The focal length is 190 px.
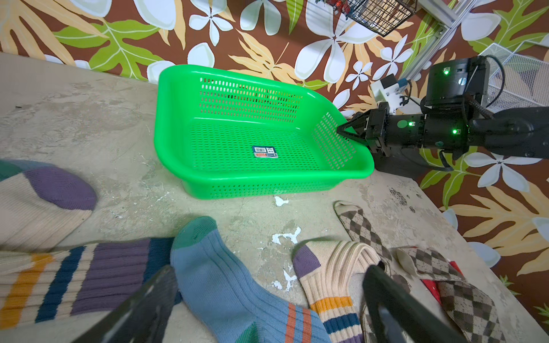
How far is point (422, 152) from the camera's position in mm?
694

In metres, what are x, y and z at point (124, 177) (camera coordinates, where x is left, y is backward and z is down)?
(0.218, -0.283, 0.012)

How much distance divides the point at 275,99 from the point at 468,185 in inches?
24.99

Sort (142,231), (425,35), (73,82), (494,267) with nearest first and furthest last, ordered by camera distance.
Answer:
(142,231) < (73,82) < (494,267) < (425,35)

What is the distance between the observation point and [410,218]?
0.495m

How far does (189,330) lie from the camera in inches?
8.08

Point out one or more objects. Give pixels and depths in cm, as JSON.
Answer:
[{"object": "blue-grey sock", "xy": [226, 282], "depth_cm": 23.3}]

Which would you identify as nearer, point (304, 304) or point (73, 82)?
point (304, 304)

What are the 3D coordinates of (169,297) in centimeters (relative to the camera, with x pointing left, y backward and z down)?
(4.8, -9.0, 5.7)

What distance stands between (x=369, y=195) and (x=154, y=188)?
1.553 ft

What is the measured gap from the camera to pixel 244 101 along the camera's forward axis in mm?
438

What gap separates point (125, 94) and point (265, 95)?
0.290 meters

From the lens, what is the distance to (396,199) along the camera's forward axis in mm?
532

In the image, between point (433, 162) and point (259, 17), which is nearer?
point (259, 17)

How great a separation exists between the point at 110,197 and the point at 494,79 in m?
0.915

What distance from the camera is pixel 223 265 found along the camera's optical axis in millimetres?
243

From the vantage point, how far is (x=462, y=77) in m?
0.274

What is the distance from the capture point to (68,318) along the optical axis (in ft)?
0.592
